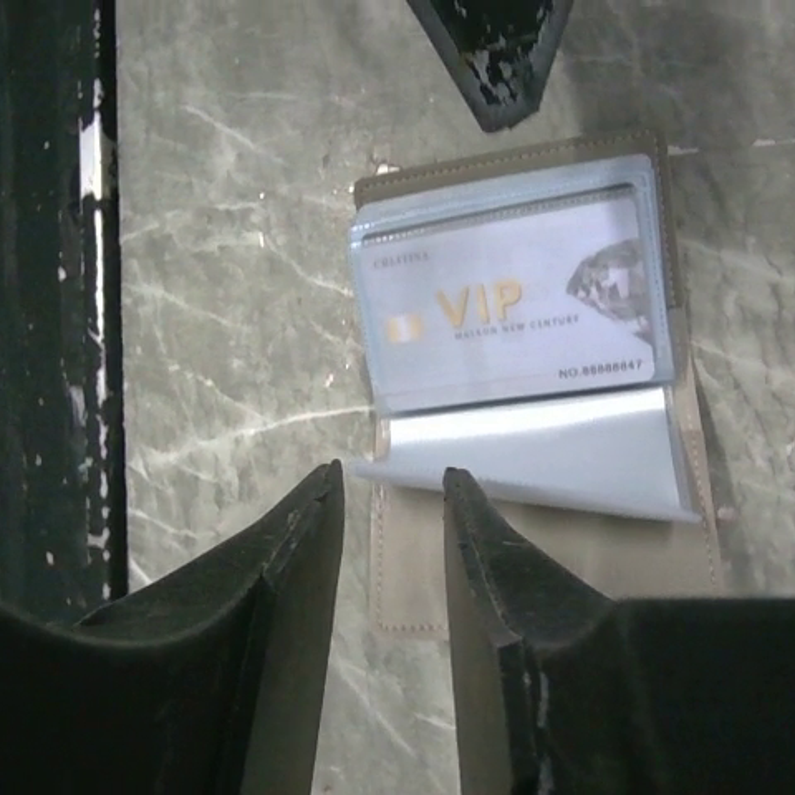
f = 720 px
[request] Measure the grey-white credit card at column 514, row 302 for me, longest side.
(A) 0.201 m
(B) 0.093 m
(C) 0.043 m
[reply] B
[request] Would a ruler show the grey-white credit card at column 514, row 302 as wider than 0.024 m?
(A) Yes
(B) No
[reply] A
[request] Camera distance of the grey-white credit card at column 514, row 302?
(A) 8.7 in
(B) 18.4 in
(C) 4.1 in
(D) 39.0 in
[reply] A
